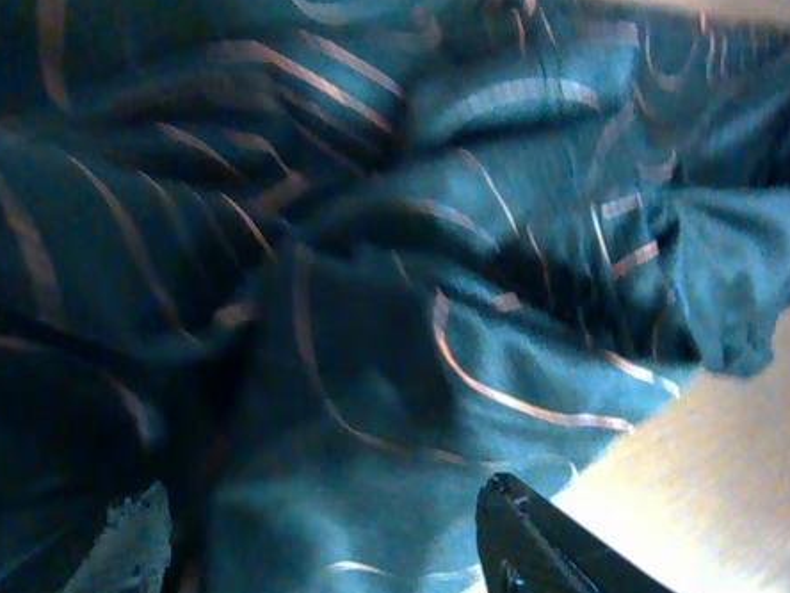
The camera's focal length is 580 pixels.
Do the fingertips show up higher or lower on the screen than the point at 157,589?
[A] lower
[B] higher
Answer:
B
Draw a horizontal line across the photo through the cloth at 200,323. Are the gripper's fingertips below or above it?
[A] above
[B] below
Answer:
B
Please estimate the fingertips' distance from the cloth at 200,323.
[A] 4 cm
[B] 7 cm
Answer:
A
